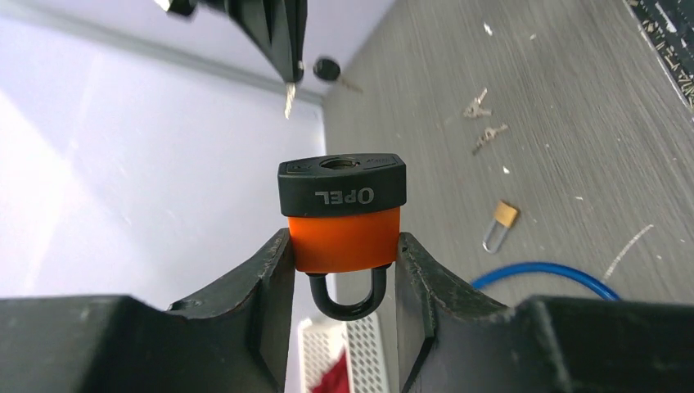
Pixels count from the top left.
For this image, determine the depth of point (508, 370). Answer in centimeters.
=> About 4.8cm from the camera.
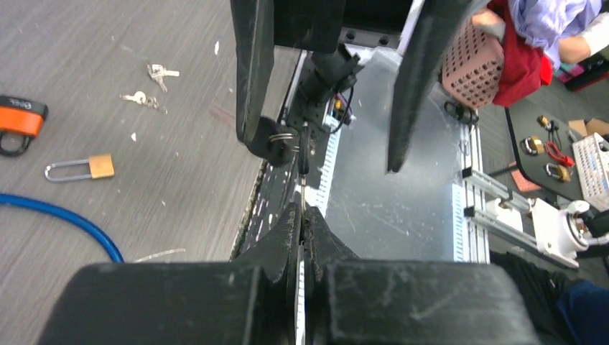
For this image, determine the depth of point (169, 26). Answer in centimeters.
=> About 53.9cm from the camera.
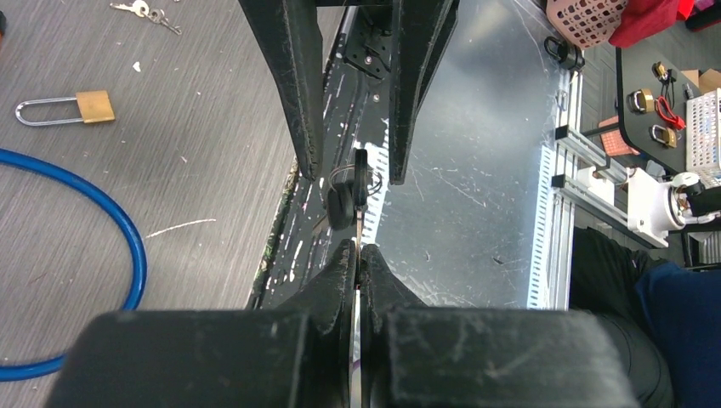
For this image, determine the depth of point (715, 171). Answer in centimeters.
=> About 112.6cm from the camera.
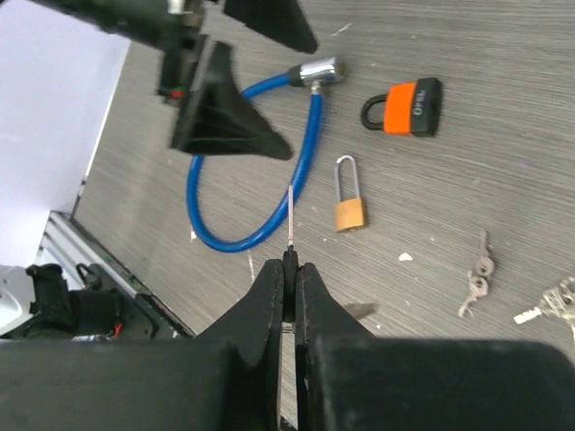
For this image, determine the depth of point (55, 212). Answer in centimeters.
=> About 79.6cm from the camera.
